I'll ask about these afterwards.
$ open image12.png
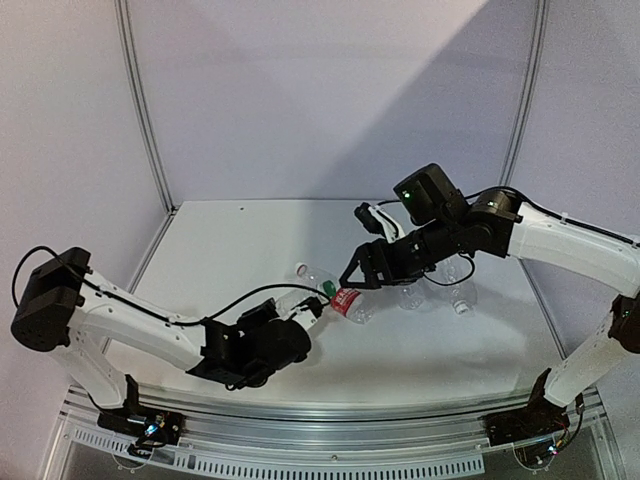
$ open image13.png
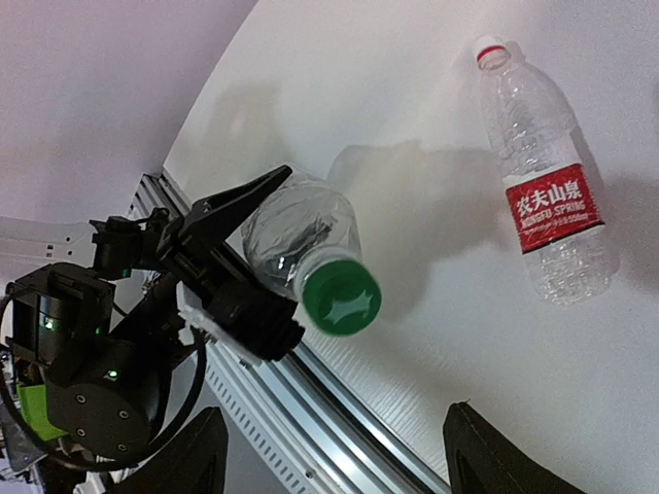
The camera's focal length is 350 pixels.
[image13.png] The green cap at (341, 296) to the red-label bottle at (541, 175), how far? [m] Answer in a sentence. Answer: The real-world distance between the green cap at (341, 296) and the red-label bottle at (541, 175) is approximately 0.174m.
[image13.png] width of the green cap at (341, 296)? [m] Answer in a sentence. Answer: The width across the green cap at (341, 296) works out to 0.029m.
